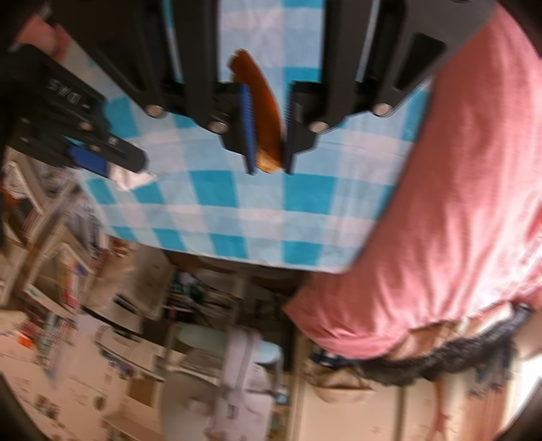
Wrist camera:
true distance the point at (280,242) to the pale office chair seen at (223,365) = 44 cm
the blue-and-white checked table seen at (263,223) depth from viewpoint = 27 cm
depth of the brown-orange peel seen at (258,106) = 10 cm
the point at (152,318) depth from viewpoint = 105 cm
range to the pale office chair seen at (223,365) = 47 cm
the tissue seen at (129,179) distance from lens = 13 cm
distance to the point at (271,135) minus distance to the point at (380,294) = -19 cm
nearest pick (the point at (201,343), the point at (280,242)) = The point at (280,242)
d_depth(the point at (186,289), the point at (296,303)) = 68 cm
